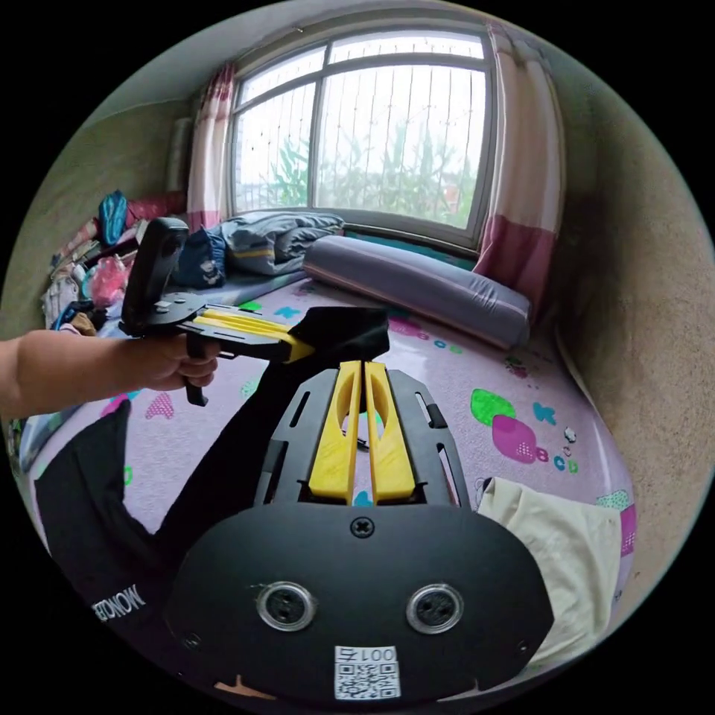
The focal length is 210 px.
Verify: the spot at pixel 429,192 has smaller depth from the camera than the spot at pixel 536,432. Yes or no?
no

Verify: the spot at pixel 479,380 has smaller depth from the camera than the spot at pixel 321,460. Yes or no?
no

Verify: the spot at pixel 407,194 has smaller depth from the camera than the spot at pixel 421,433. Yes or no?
no

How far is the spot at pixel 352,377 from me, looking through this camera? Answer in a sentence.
Looking through the camera, the spot at pixel 352,377 is about 10.7 centimetres away.

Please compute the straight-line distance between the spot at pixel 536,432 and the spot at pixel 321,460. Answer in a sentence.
Measured point to point, the spot at pixel 536,432 and the spot at pixel 321,460 are 64.7 centimetres apart.

